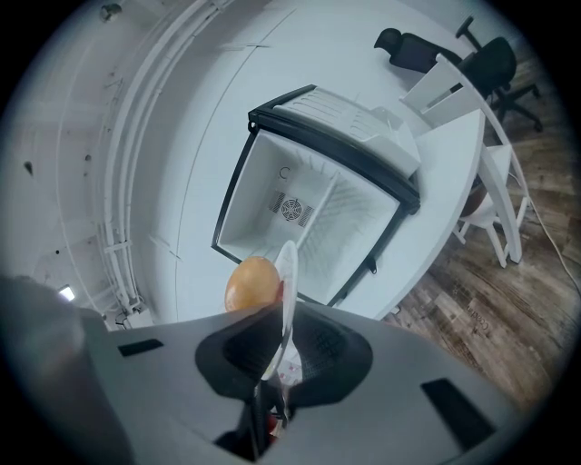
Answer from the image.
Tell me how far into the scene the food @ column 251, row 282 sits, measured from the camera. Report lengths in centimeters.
13.9
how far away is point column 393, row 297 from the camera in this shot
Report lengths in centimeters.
23.5
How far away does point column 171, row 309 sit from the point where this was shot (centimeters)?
183.9
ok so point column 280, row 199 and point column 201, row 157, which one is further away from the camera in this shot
point column 201, row 157
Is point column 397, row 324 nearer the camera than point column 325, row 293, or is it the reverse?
point column 325, row 293
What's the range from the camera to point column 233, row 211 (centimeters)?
41.1
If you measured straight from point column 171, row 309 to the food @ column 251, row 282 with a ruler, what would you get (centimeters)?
294.5
